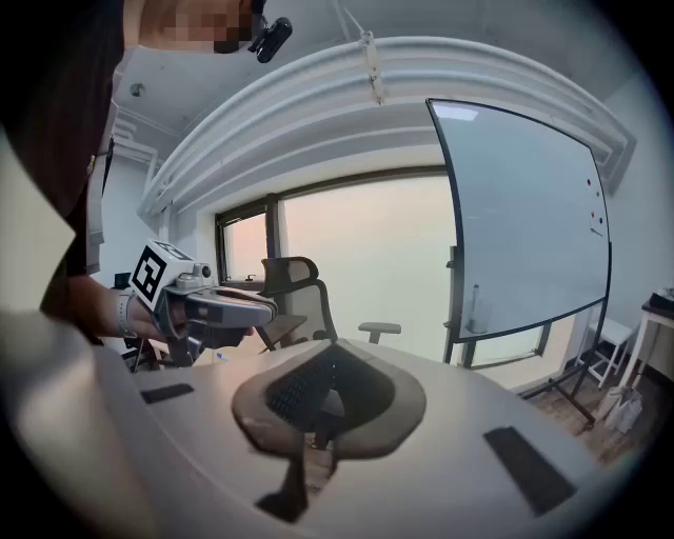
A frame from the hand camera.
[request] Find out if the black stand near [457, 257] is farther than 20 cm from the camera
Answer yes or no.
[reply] yes
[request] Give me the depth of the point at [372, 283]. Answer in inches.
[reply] 50.6 in
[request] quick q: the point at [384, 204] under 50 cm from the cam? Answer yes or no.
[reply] no
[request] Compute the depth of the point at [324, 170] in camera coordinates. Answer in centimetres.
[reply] 107.9 cm
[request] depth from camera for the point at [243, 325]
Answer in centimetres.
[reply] 16.7 cm
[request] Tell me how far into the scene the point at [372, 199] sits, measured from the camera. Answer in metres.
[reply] 1.243 m
